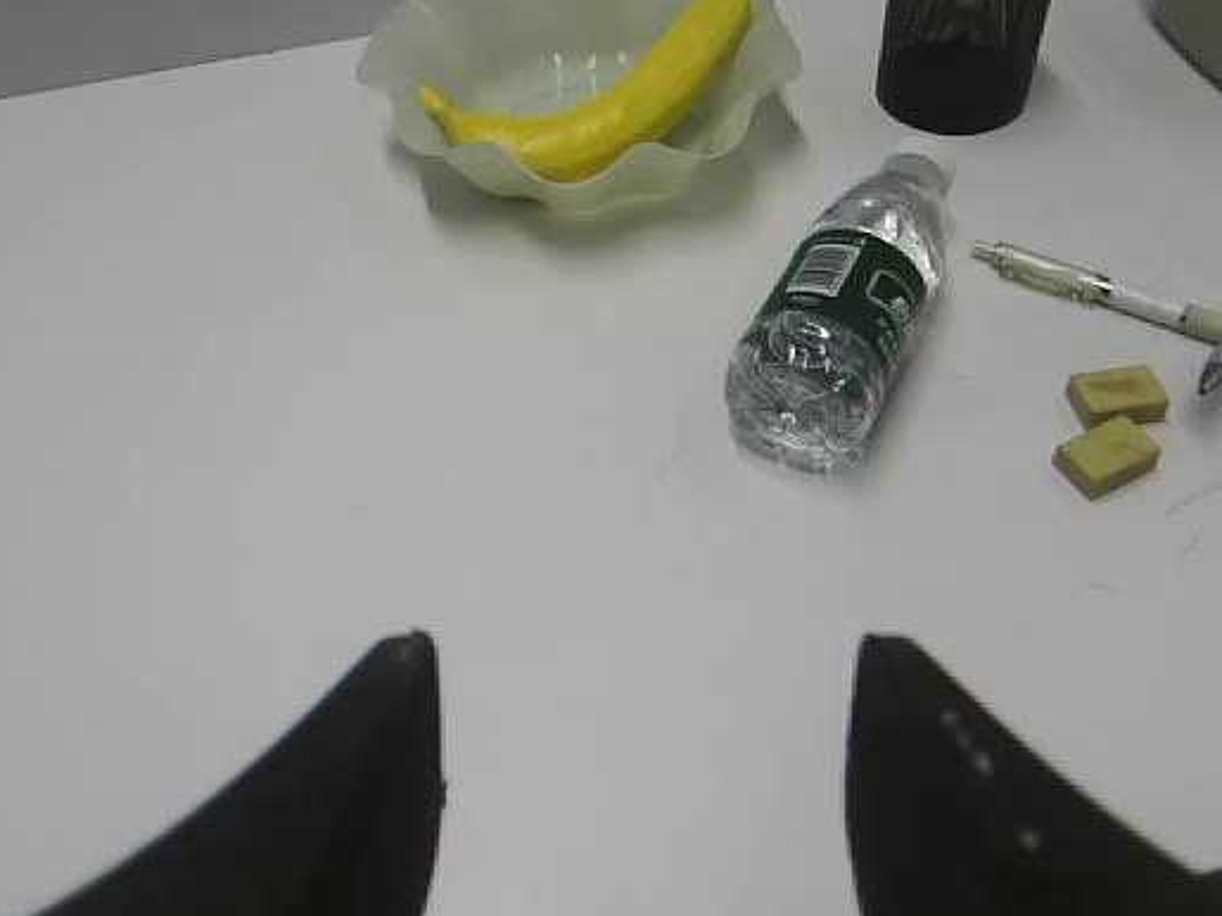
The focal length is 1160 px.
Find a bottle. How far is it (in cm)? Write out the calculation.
Position in the image: (817, 359)
Edges: (787, 271), (916, 331)
Apparent size = √((916 - 787)² + (331 - 271)²) = 142 px
True size ≈ 5.5 cm
Distance = focal length · true size / apparent size = 1160 · 5.5 / 142 = 44.9 cm
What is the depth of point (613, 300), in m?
0.524
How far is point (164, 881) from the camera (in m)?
0.074
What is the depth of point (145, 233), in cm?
57.4
